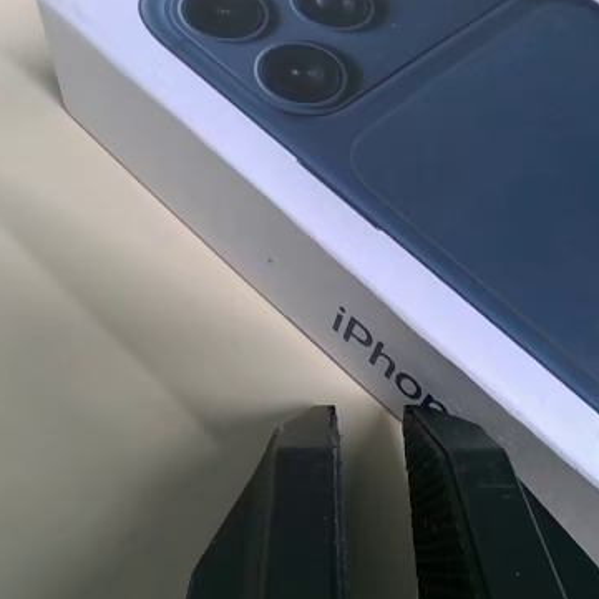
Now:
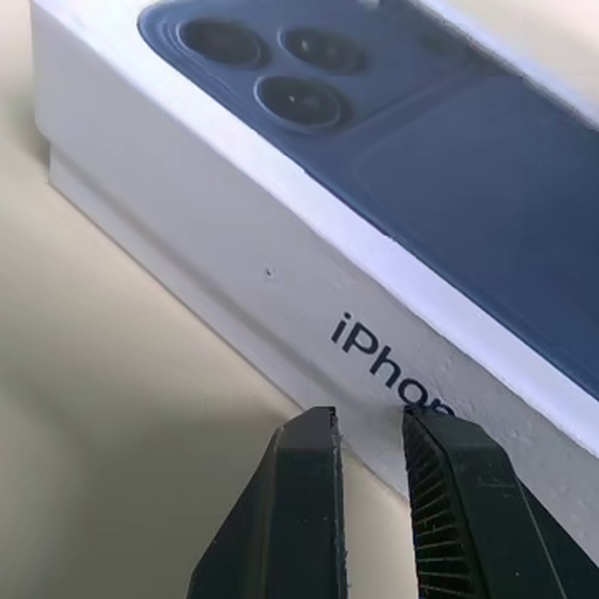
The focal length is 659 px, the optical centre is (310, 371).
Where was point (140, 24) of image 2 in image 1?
moved
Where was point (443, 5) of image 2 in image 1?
out of view
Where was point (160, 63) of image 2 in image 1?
moved
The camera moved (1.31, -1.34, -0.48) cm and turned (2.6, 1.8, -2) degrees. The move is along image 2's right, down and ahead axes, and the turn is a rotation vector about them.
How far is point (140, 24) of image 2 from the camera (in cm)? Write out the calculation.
In image 1: it moved, so can't triangulate
Depth ≈ 11.6 cm
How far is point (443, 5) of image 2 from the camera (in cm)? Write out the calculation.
In image 1: out of view, so can't triangulate
Depth ≈ 16.2 cm
